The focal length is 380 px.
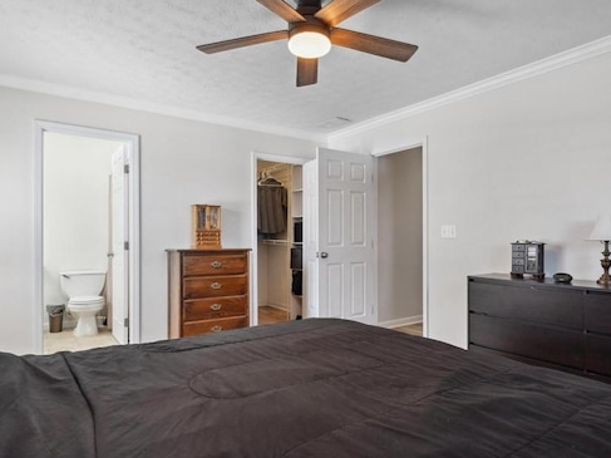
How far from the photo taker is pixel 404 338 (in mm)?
1710

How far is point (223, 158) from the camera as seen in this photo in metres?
4.32

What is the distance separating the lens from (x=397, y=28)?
2467 mm

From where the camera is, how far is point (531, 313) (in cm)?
255

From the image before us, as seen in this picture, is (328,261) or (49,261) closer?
(328,261)

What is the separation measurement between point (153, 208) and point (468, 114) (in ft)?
10.4

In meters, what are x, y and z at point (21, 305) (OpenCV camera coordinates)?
(-2.36, 0.64, 3.26)

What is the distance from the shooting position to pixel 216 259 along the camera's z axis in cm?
369

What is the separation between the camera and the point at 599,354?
2.21 m

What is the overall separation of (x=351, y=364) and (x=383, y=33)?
2168 millimetres

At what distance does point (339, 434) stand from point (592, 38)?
122 inches

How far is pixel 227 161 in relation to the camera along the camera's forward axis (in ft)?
14.2

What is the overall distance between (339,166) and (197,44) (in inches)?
80.6

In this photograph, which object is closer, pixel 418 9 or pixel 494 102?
pixel 418 9

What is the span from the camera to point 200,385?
1.15 metres

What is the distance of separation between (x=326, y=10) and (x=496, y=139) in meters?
2.07

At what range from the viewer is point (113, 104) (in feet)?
12.2

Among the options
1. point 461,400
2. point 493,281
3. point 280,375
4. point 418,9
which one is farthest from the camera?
point 493,281

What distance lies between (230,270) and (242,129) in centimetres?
169

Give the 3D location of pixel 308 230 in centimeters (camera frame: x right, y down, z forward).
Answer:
(4, 2, 456)

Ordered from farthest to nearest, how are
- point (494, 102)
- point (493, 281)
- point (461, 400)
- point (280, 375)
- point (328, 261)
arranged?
point (328, 261) → point (494, 102) → point (493, 281) → point (280, 375) → point (461, 400)

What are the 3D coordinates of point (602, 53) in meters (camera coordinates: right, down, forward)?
(2.08, -1.23, 2.64)

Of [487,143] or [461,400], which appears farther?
[487,143]
